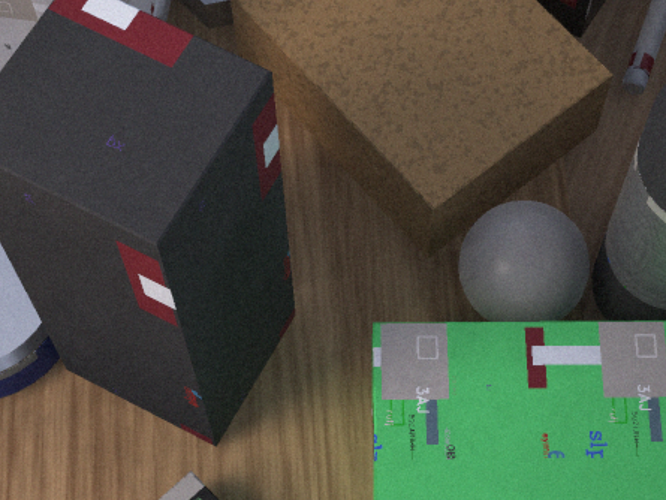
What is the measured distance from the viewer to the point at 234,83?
0.463 meters

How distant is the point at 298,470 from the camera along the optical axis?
24.22 inches

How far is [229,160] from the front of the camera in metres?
0.466

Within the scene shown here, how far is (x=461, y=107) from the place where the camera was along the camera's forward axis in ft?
2.076

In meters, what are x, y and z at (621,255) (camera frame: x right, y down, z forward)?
(0.120, 0.002, 0.594)

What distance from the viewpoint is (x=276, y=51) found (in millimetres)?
655

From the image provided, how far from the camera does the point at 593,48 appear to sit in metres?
0.706

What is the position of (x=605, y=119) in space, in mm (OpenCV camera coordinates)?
(130, -63, 689)

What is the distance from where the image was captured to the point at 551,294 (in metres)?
0.599

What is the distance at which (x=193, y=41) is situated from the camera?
18.48 inches

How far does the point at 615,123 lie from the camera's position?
0.688 meters

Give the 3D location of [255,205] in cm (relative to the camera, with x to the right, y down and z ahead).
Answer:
(-2.7, -1.6, 51.4)
